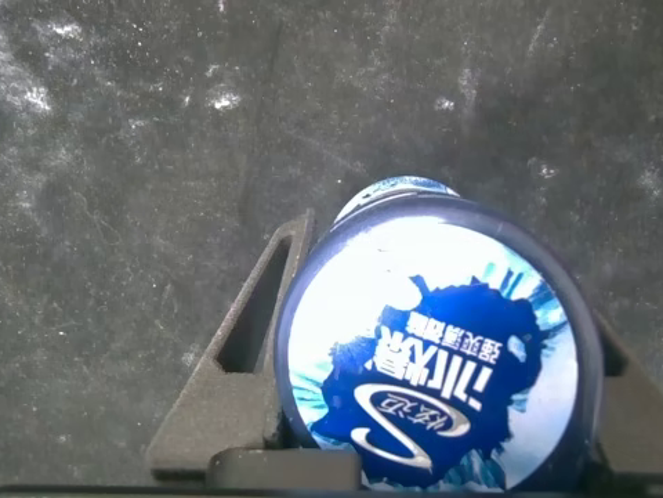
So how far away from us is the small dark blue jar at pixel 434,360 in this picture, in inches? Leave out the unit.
2.5
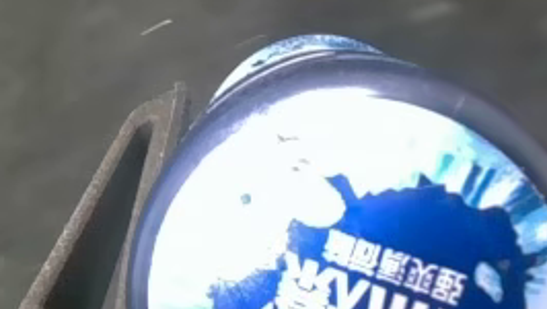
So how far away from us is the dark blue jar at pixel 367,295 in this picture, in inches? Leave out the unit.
2.5
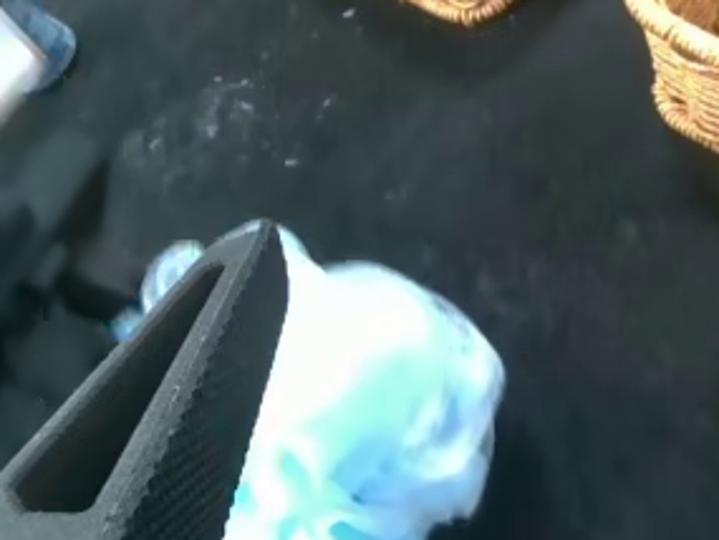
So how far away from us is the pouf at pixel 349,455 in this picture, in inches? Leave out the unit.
9.8
